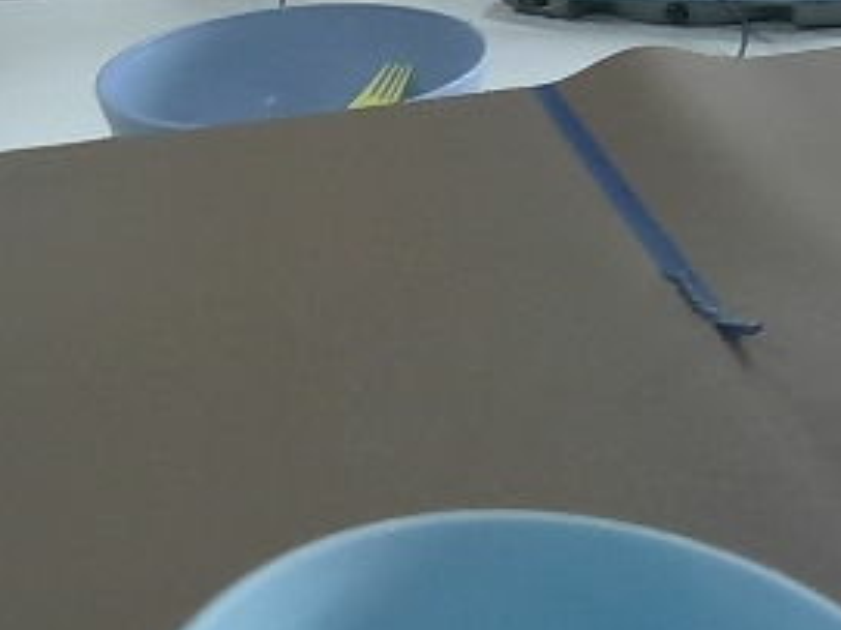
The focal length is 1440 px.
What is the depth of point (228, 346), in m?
0.45
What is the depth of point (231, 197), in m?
0.56
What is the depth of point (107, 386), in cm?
43.3
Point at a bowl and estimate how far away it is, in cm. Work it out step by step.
Location: (274, 63)
Edges: (96, 85), (481, 37)
Size in pixels = sqrt((481 - 96)^2 + (85 - 37)^2) = 388 px
True size ≈ 19.6 cm
Distance from the camera = focal length * true size / size in pixels = 1440 * 19.6 / 388 = 72.7 cm
